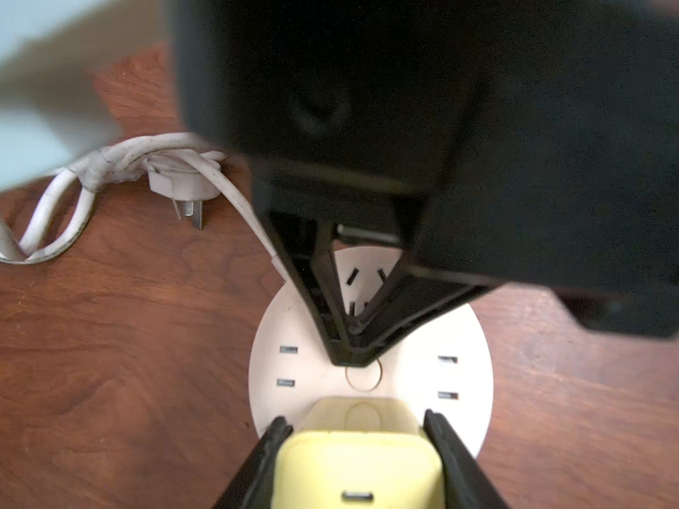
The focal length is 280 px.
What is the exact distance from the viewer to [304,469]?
70mm

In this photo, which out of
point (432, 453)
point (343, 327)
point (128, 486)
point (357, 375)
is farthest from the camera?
point (128, 486)

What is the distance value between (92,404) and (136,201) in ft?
0.372

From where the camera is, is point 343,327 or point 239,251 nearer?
point 343,327

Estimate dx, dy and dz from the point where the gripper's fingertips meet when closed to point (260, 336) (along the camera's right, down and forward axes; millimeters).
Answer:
(-45, -15, 46)

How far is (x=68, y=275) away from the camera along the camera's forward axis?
193 mm

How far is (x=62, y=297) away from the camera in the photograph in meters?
0.190

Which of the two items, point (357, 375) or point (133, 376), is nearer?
point (357, 375)

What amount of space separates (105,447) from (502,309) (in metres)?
0.221

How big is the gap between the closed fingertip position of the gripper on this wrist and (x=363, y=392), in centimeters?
3.5

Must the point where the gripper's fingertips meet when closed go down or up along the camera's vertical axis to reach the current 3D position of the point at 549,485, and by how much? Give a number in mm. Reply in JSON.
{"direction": "down", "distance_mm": 43}

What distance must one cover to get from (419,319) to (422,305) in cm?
1.1

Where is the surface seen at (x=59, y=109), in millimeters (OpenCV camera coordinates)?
(-64, -31, 72)

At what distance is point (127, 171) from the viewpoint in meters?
0.186

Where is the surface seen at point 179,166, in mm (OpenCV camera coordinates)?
(-88, -46, 168)

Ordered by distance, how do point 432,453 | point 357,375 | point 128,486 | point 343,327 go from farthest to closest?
1. point 128,486
2. point 357,375
3. point 343,327
4. point 432,453

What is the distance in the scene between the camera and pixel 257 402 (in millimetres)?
134

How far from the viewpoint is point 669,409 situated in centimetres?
11.2

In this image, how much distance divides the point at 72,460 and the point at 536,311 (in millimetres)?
257

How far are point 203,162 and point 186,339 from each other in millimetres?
92

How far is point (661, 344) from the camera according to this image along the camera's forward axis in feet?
0.383

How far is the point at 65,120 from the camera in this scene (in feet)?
0.238

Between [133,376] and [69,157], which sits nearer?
[69,157]

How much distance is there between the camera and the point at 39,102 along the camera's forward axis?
0.222 ft

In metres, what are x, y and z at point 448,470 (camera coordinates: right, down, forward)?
(0.027, 0.050, 0.067)

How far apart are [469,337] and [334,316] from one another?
0.071 meters

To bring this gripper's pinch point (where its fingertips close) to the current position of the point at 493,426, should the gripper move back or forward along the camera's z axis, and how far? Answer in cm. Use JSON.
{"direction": "forward", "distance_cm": 3.1}
